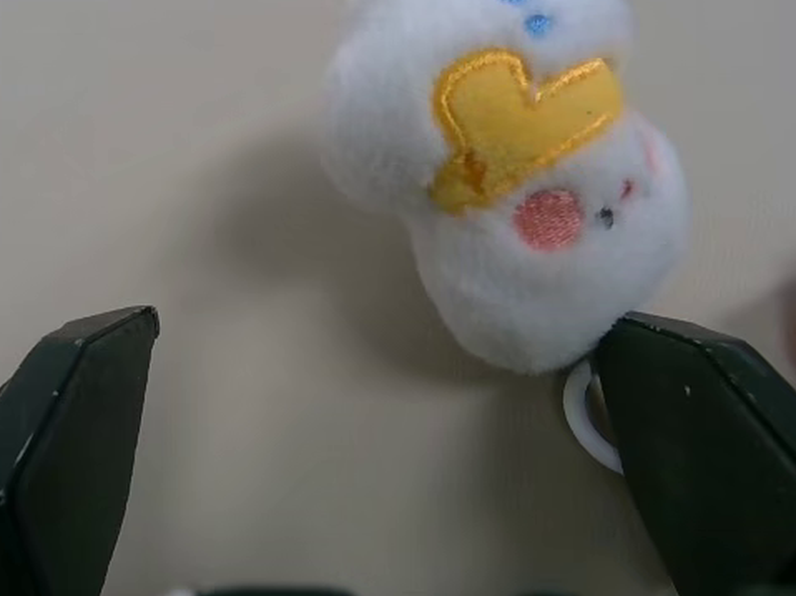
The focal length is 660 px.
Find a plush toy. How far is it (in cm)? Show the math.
Location: (512, 138)
Endpoints: (402, 219), (629, 43)
Size in the image = sqrt((629 - 402)**2 + (219 - 43)**2) = 287 px
Real size ~ 3.9 cm
Depth = focal length * real size / size in the image = 660 * 3.9 / 287 = 9.0 cm
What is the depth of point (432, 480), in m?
0.099
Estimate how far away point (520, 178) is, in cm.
8.5
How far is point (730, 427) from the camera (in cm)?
6.9
